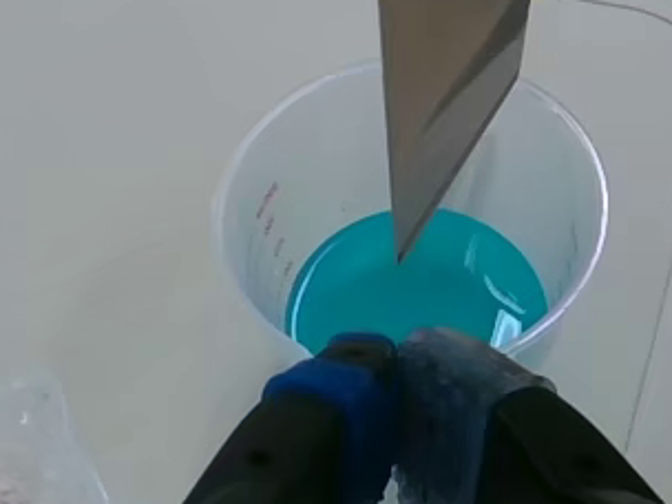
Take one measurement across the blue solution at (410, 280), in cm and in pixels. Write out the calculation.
Actual size ≈ 7.3 cm
Endpoints: (295, 284), (536, 276)
Apparent size = sqrt((536 - 295)^2 + (284 - 276)^2) = 241 px
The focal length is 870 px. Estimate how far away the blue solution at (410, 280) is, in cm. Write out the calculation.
Depth = focal length * actual size / apparent size = 870 * 7.3 / 241 = 26.4 cm
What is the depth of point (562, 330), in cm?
27.8
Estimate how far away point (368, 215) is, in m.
0.278
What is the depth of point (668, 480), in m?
0.253
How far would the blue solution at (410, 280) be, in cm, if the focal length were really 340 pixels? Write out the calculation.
Depth = focal length * actual size / apparent size = 340 * 7.3 / 241 = 10.3 cm
